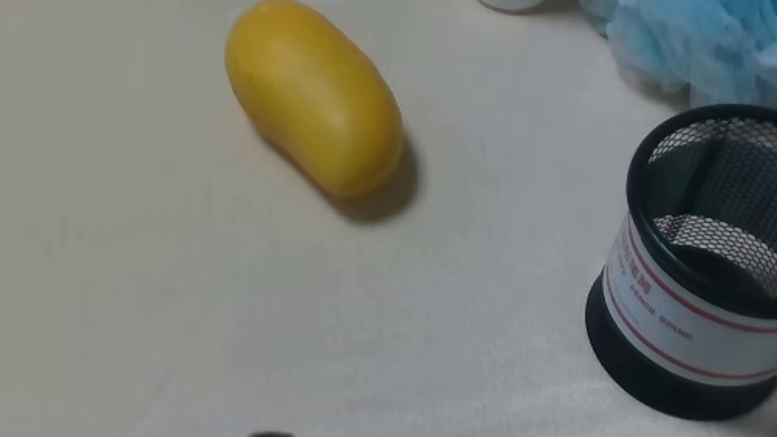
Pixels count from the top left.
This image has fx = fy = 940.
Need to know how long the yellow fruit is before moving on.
Approx. 106mm
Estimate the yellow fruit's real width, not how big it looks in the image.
Approx. 60mm
